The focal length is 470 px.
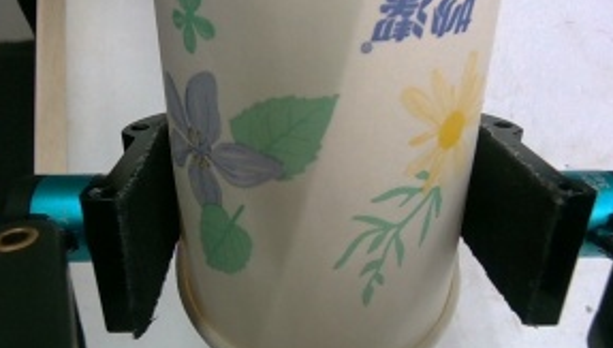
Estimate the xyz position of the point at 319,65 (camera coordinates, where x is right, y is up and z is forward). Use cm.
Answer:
(0.2, 1.5, 6.6)

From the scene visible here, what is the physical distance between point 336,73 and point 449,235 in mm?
43

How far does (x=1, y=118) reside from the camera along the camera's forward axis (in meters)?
0.294

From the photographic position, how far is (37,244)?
6.4 centimetres

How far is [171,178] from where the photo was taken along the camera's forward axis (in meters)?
0.097

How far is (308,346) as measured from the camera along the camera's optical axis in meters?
0.088

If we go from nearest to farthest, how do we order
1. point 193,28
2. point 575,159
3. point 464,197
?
point 193,28 → point 464,197 → point 575,159

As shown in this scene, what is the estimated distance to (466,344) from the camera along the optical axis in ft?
0.587

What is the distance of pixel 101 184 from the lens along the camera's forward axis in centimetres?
7.5

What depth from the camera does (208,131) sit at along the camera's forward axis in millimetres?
75

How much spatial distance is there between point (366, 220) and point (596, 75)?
0.230 meters

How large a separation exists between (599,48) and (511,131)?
205 mm

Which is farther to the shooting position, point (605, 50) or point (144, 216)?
point (605, 50)

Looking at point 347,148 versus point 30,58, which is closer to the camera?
point 347,148

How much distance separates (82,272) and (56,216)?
0.105 m

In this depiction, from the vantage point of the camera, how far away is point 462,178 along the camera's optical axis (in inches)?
3.47

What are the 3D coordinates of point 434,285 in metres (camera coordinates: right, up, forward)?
(0.025, -0.022, 0.092)

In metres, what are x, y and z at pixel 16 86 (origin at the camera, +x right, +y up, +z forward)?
(-0.201, 0.061, 0.308)

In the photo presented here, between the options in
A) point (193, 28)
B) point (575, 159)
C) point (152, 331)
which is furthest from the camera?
point (575, 159)

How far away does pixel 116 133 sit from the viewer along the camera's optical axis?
0.631 ft

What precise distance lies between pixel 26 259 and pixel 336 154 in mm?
47

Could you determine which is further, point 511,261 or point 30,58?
point 30,58

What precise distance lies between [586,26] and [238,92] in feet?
0.867
